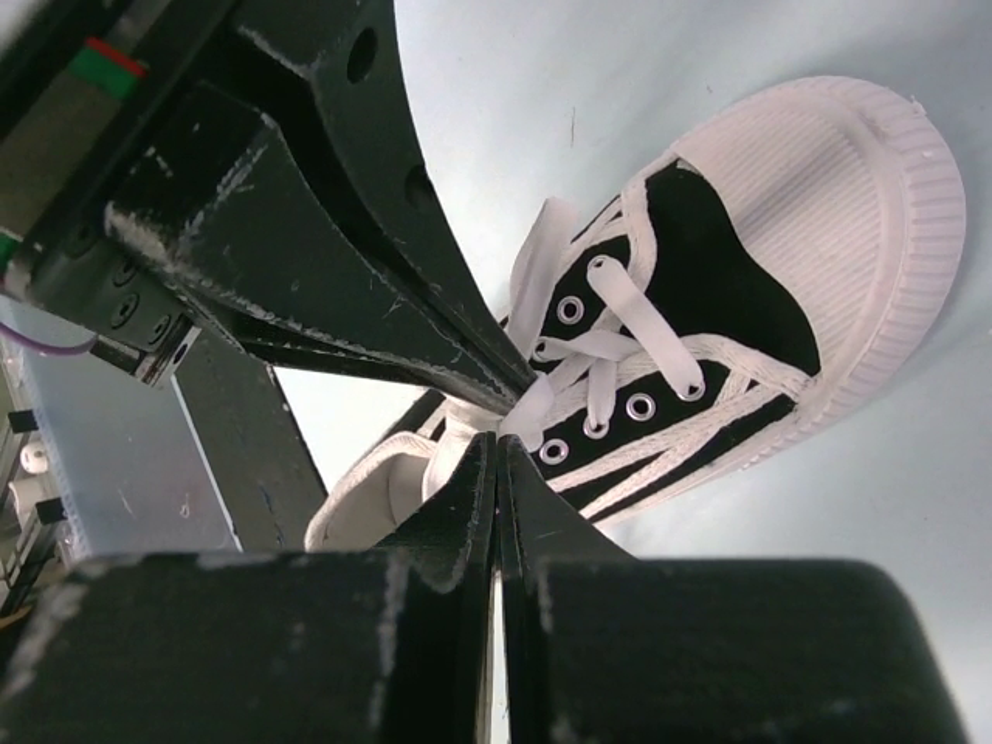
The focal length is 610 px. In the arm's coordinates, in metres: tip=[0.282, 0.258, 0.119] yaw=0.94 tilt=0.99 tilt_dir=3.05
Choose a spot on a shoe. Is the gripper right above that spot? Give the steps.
Shoe: pixel (766, 272)
Going straight down, the gripper lands at: (587, 420)
Offset right in the image ~ 0.044 m
Offset up in the image ~ 0.043 m
Image right, in the arm's axes = (cos(yaw), sin(yaw)) = (cos(0.94), sin(0.94)) = (0.590, 0.808)
Image up, in the arm's axes = (-sin(yaw), cos(yaw)) = (-0.808, 0.590)
Move = offset right * image right + offset up * image up = 0.044 * (0.590, 0.808) + 0.043 * (-0.808, 0.590) = (-0.009, 0.061) m
New position = tip + move = (0.282, 0.258) + (-0.009, 0.061) = (0.273, 0.319) m
Distance to move = sqrt((-0.009)**2 + 0.061**2) = 0.062 m
Lined up (within 0.02 m)? 0.062 >= 0.02, so no
